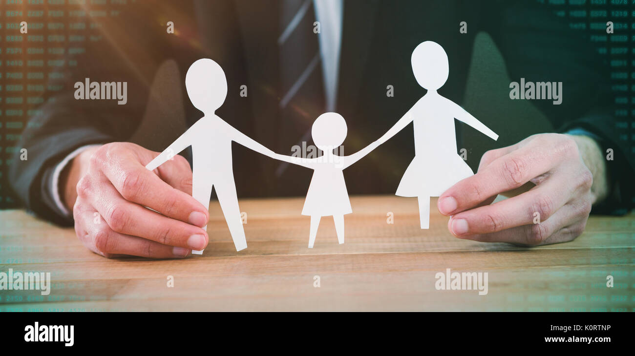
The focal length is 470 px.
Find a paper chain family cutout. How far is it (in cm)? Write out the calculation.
Pixel: (326, 139)
Endpoints: (148, 165), (496, 137)
Size in pixels = √((496 - 148)² + (165 - 137)²) = 349 px
True size ≈ 24.6 cm
Distance from the camera = focal length × true size / size in pixels = 470 × 24.6 / 349 = 33.1 cm
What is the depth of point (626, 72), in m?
0.386
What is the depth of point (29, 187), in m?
0.400
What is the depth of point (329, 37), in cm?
44.4
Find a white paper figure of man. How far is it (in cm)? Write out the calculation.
Pixel: (212, 146)
Endpoints: (199, 60), (237, 249)
Size in pixels = √((237 - 199)² + (249 - 60)²) = 193 px
True size ≈ 13.3 cm
Distance from the camera = focal length × true size / size in pixels = 470 × 13.3 / 193 = 32.4 cm
